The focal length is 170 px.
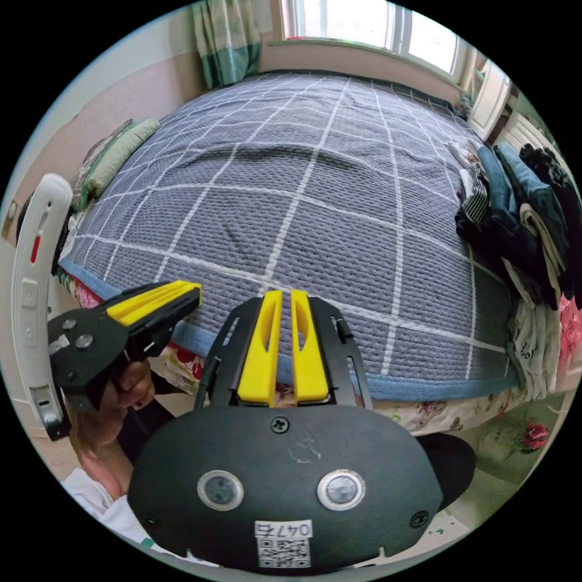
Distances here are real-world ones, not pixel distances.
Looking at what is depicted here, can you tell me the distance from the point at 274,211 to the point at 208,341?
0.212 m

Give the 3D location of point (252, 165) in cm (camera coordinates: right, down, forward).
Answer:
(-8.4, -26.6, 28.7)

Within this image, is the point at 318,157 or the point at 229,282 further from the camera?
the point at 318,157

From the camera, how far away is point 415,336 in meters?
0.195

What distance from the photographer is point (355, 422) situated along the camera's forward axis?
45 mm

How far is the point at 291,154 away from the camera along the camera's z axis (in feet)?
0.921

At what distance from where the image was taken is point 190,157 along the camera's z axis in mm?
304

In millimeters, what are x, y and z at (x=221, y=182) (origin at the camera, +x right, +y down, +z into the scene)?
(-139, -218, 271)

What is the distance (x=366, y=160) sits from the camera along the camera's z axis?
0.282 metres

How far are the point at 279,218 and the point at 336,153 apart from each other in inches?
8.30

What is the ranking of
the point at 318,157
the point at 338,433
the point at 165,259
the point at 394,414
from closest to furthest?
the point at 338,433, the point at 394,414, the point at 165,259, the point at 318,157

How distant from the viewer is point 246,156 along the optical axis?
0.289 metres

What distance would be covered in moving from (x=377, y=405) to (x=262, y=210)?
1.087 ft

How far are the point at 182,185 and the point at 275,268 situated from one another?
298 millimetres

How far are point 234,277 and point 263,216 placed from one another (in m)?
0.106

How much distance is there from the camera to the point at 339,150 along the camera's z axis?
0.289 meters

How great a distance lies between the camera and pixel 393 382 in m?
0.182

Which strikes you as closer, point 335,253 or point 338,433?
point 338,433

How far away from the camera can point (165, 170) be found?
0.298 m

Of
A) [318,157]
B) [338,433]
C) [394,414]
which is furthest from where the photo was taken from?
[318,157]

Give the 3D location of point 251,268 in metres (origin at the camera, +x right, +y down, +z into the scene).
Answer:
(-0.056, -0.036, 0.223)

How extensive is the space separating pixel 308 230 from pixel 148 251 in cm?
28.4
